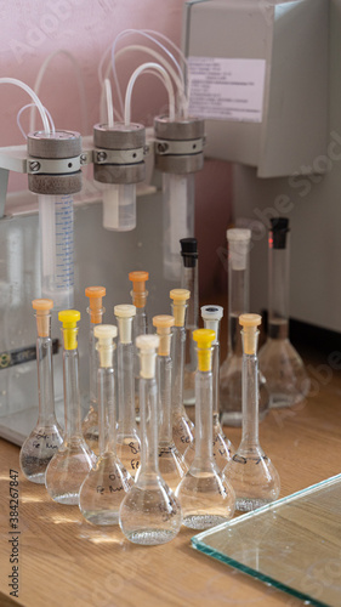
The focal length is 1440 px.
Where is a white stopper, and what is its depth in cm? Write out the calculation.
Location: (238, 247)
Endpoints: (238, 228), (238, 268)
Span in pixels = 268 - 228 = 40 px
True span ≈ 4.3 cm
Distance = focal length * true span / span in pixels = 1440 * 4.3 / 40 = 154.8 cm
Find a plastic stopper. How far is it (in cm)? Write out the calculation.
Location: (125, 321)
Endpoints: (124, 304), (125, 342)
Span in pixels = sqrt((125 - 124)^2 + (342 - 304)^2) = 38 px
True span ≈ 3.6 cm
Distance = focal length * true span / span in pixels = 1440 * 3.6 / 38 = 136.4 cm
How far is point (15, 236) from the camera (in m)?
1.51
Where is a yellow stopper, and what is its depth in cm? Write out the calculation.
Location: (43, 316)
Endpoints: (41, 300), (44, 336)
Span in pixels = sqrt((44 - 41)^2 + (336 - 300)^2) = 36 px
True span ≈ 3.4 cm
Distance = focal length * true span / span in pixels = 1440 * 3.4 / 36 = 136.0 cm
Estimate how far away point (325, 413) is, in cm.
157.1
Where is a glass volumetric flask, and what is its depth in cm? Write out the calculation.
Location: (149, 486)
Endpoints: (147, 335), (149, 544)
Span in pixels = sqrt((149 - 147)^2 + (544 - 335)^2) = 209 px
True span ≈ 18.6 cm
Distance = focal length * true span / span in pixels = 1440 * 18.6 / 209 = 128.2 cm
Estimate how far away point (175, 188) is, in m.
1.60
